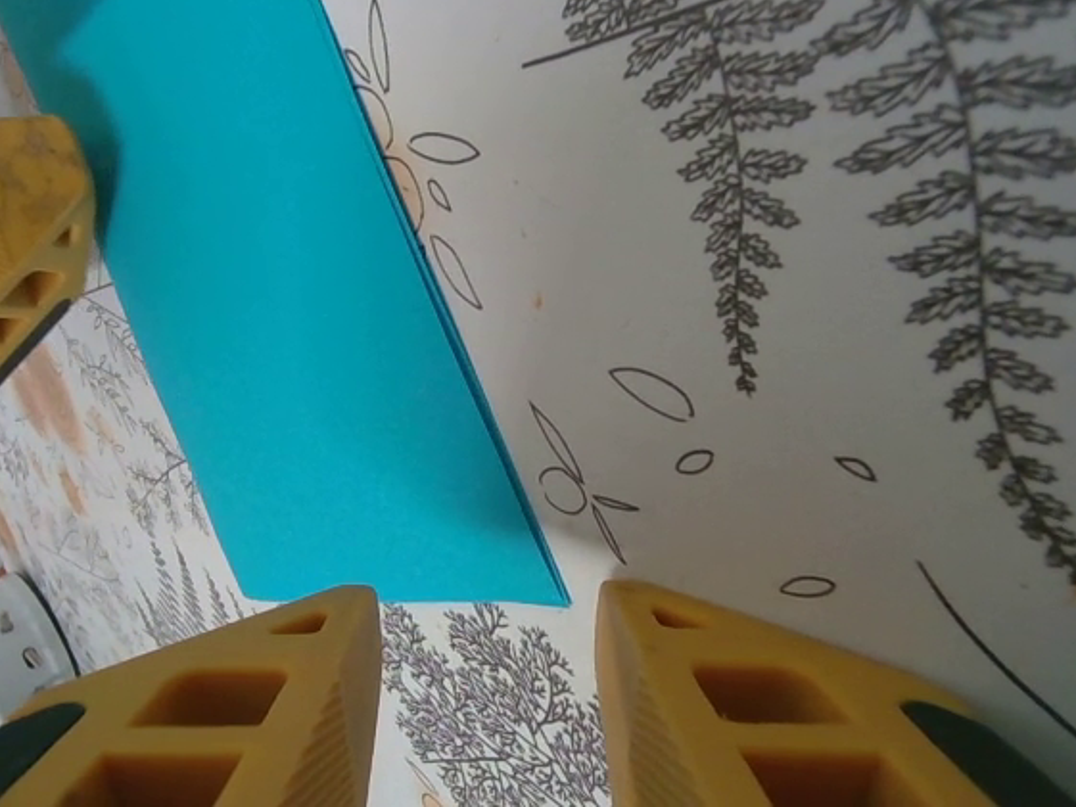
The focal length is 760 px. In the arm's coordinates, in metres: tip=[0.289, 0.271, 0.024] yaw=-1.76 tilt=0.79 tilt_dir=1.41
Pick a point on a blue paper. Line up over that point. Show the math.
Blue paper: pixel (162, 12)
Where the gripper would land: (544, 578)
Offset right in the image ~ -0.077 m
Offset up in the image ~ 0.067 m
Image right, in the arm's axes = (cos(yaw), sin(yaw)) = (cos(-1.76), sin(-1.76)) = (-0.188, -0.982)
Image up, in the arm's axes = (-sin(yaw), cos(yaw)) = (0.982, -0.188)
Move = offset right * image right + offset up * image up = -0.077 * (-0.188, -0.982) + 0.067 * (0.982, -0.188) = (0.080, 0.063) m
Target = tip + move = (0.289, 0.271) + (0.080, 0.063) = (0.369, 0.334) m
Length of the move = sqrt(0.080**2 + 0.063**2) = 0.102 m
Lined up to begin with (within 0.02 m)? 0.102 >= 0.02, so no
